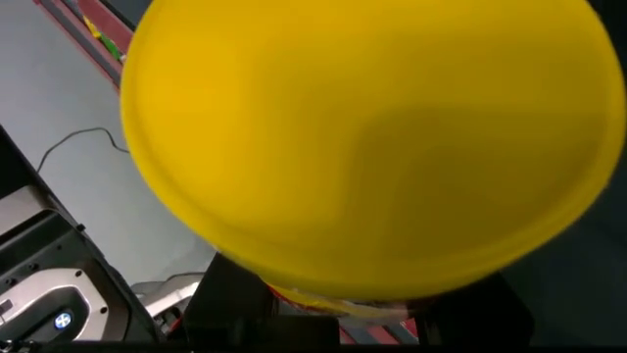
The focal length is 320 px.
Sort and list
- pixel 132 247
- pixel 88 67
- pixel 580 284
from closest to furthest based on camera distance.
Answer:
pixel 580 284 < pixel 132 247 < pixel 88 67

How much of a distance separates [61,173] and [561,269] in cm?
171.2

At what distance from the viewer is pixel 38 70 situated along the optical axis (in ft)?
5.044

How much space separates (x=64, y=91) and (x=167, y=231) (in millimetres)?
892

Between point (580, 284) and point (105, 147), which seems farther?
point (105, 147)

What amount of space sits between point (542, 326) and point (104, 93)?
1.775 meters

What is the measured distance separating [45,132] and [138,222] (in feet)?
2.118

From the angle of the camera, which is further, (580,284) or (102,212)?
(102,212)

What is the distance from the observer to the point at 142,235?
1260mm

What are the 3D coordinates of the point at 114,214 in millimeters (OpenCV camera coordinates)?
(-801, 160, 1303)

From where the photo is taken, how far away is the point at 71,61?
1.560m

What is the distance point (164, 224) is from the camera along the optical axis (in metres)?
1.260

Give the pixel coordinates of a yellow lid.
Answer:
[372,137]

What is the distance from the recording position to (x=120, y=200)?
1321 mm

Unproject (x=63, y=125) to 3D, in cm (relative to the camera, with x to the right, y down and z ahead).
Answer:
(-112.3, -22.4, 145.4)

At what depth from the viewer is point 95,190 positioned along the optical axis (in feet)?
4.417

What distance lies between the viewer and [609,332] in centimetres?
22.3

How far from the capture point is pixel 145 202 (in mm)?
1302
